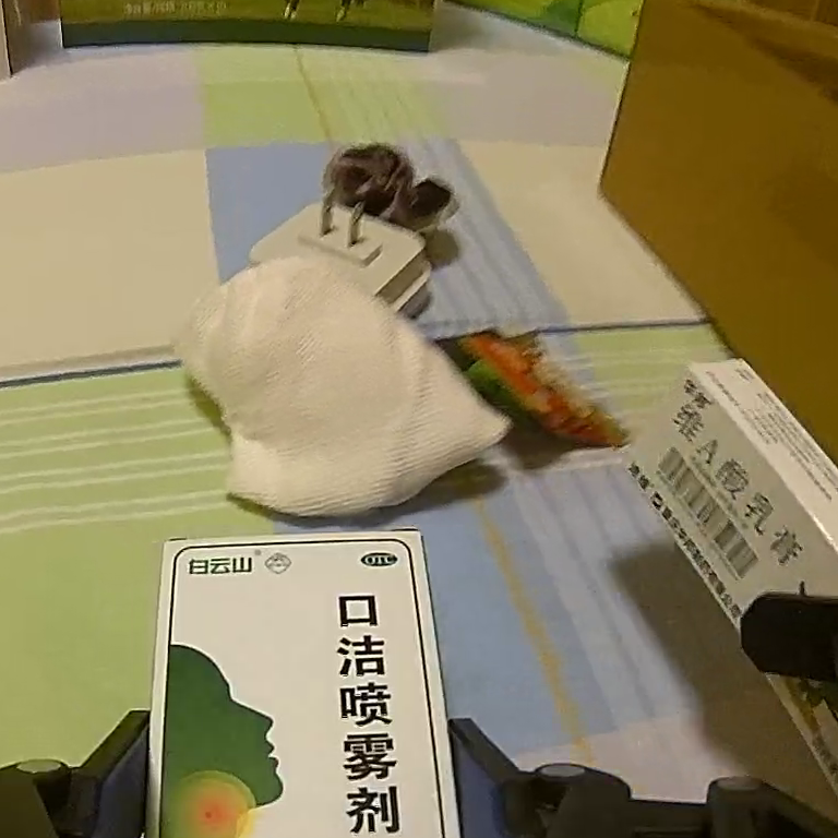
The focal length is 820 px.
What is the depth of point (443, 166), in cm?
40.5
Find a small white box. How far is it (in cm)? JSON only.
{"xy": [303, 799], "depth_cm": 12.7}
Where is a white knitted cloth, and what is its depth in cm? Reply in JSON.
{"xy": [346, 410], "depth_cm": 24.2}
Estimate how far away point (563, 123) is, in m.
0.456
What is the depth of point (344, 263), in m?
0.295
